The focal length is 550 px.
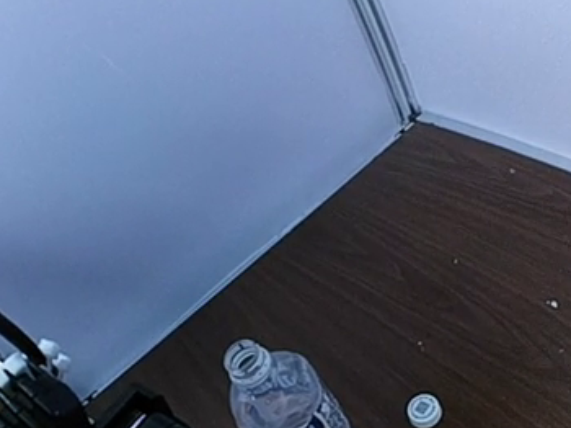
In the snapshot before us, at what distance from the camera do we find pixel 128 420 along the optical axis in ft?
0.604

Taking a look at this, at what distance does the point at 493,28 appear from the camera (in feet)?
1.994

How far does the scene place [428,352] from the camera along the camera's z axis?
52.3 cm

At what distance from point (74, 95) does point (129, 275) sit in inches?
9.59

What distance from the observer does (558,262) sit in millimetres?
531

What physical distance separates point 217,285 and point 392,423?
1.189 ft

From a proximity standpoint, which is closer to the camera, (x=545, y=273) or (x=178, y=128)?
(x=545, y=273)

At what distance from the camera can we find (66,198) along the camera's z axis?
0.619m

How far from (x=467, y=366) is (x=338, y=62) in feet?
1.532

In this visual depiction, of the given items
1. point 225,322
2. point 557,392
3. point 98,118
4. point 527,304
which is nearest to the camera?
point 557,392

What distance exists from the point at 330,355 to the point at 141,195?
0.303m

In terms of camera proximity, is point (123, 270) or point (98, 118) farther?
point (123, 270)

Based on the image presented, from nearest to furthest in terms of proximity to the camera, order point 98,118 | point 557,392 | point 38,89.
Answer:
point 557,392
point 38,89
point 98,118

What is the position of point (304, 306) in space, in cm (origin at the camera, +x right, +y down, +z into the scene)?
(2.2, 10.7, 64.0)

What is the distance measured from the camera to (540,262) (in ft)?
1.778

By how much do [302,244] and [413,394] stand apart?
280 mm

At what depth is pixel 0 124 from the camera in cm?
55.0

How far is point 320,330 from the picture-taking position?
0.602 metres

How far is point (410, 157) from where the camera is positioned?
76.3cm

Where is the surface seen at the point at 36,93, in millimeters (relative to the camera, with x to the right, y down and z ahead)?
(-273, -137, 563)

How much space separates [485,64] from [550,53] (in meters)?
0.110

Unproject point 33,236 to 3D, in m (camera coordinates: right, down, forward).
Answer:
(-0.297, 0.023, 0.608)

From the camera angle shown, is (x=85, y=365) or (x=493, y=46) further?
(x=85, y=365)
